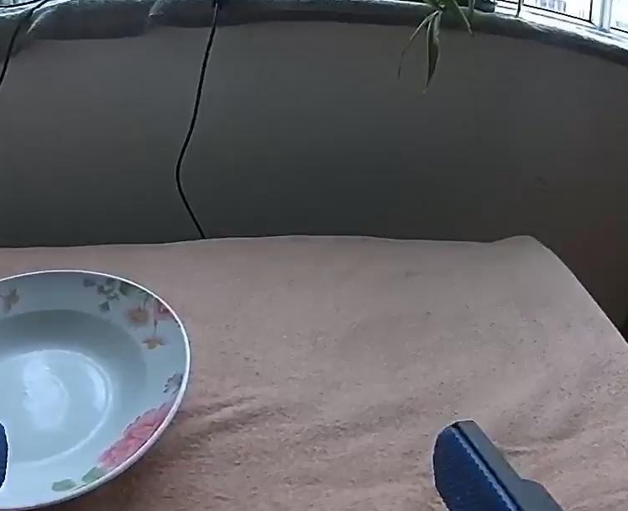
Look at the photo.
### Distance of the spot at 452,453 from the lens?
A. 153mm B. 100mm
B

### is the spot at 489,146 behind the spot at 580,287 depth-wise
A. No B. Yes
B

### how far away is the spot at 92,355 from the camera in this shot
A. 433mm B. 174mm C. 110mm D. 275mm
D

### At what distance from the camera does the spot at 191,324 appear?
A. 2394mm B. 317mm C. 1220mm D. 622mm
B

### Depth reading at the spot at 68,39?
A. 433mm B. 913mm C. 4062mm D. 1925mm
A

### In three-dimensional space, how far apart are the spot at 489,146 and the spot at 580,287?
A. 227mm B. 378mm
A

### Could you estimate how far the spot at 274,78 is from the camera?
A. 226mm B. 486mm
B

